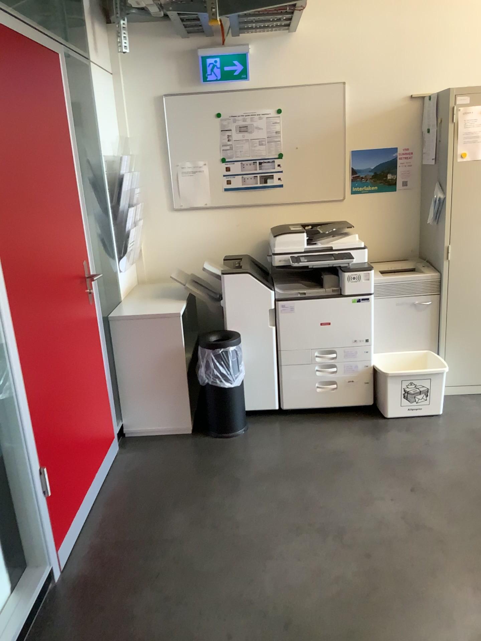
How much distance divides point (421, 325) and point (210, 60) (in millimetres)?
2192

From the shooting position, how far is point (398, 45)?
11.2ft

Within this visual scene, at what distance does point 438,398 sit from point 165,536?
6.08ft

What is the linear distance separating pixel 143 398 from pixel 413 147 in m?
2.42

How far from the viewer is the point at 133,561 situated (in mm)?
2209

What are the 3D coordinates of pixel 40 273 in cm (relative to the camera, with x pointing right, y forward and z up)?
(-81, 215, 16)

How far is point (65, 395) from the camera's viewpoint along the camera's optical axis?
2.36 meters

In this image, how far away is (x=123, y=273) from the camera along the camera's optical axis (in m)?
3.77

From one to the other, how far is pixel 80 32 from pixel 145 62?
62 cm

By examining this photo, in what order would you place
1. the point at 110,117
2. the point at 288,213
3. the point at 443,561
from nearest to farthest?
the point at 443,561 < the point at 110,117 < the point at 288,213

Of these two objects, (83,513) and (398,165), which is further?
(398,165)

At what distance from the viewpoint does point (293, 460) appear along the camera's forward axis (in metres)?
2.87

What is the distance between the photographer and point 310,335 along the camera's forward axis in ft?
10.6

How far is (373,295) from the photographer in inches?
129

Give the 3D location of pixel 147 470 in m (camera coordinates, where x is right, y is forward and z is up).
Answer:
(-0.49, 2.87, -0.85)

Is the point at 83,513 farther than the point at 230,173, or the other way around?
the point at 230,173

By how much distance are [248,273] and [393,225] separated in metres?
1.19

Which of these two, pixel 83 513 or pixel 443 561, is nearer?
pixel 443 561

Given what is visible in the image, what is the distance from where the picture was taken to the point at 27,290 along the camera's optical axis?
6.60ft

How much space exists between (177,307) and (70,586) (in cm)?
151

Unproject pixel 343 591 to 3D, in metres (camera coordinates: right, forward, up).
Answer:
(0.39, 1.99, -1.04)

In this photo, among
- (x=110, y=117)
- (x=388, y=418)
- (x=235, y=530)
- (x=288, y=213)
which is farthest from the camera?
(x=288, y=213)

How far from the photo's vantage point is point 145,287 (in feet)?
12.2
